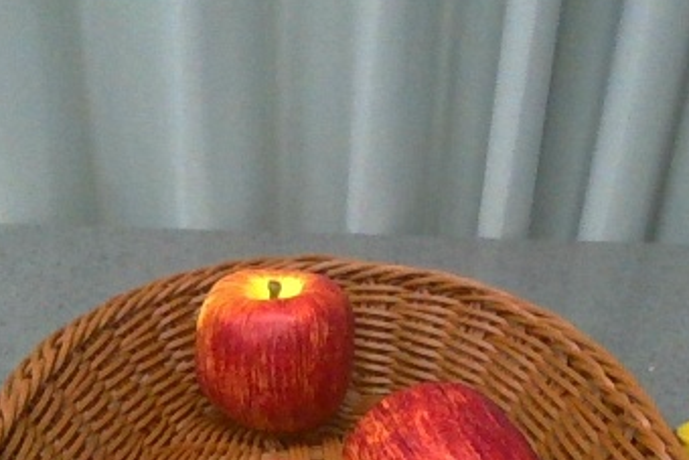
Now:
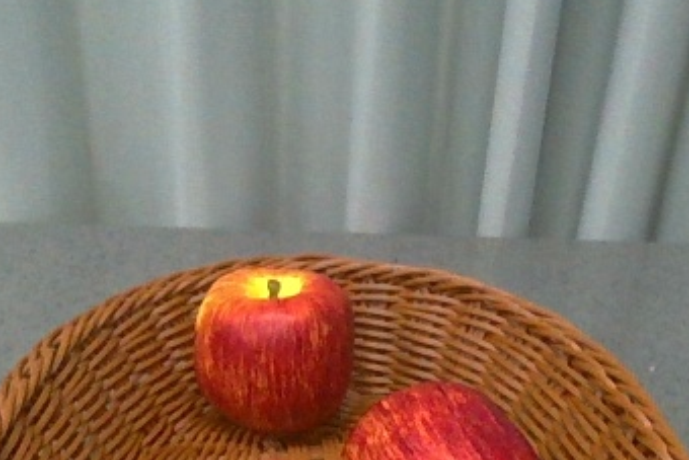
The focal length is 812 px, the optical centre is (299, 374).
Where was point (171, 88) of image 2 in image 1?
[172, 89]
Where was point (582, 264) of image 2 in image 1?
[582, 265]
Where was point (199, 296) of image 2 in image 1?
[200, 297]
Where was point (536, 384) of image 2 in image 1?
[535, 384]
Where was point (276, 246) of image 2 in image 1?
[277, 246]
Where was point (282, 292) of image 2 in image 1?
[283, 293]
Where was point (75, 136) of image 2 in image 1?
[77, 138]
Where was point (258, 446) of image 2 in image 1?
[259, 446]
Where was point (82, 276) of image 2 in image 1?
[83, 277]
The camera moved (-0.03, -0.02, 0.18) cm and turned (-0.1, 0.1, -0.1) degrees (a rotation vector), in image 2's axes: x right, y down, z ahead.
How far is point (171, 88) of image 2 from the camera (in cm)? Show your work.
Same point in image 1: (172, 89)
Lens distortion: small
Without the rotation = (172, 89) rotated by (0.1, -0.1, 0.1) degrees = (171, 87)
Disparity in y = 87 - 88 = -1 px, too small to triangulate
Depth by eye ≈ 59.0 cm
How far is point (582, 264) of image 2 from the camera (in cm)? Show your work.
Same point in image 1: (582, 265)
Lens distortion: small
Without the rotation = (582, 265) rotated by (0.1, -0.1, 0.1) degrees = (581, 264)
Disparity in x = 581 - 582 = -1 px, too small to triangulate
Depth by eye ≈ 59.2 cm
